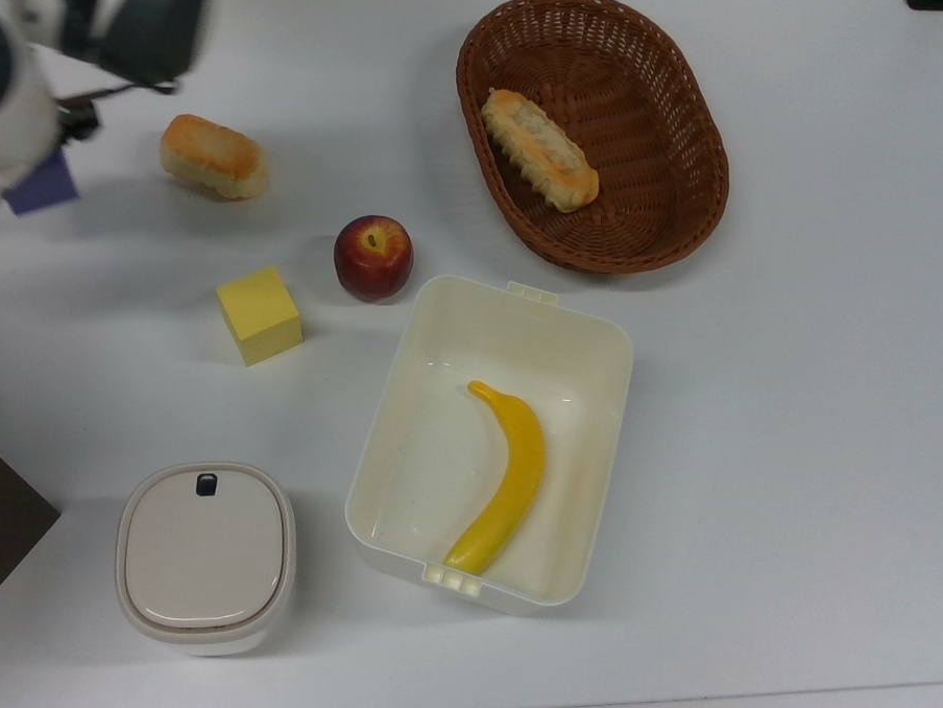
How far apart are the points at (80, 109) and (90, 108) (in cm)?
0.8
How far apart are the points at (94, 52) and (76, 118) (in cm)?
19.4
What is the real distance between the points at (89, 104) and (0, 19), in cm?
25.9
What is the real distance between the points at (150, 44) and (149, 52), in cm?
0.5
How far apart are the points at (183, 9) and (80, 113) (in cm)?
23.3
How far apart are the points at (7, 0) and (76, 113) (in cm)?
23.9
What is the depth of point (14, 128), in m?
0.551
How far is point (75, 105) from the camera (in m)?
0.779
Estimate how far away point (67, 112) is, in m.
0.764
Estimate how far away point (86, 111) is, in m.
0.770
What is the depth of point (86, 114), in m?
0.770
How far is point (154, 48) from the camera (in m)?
0.575
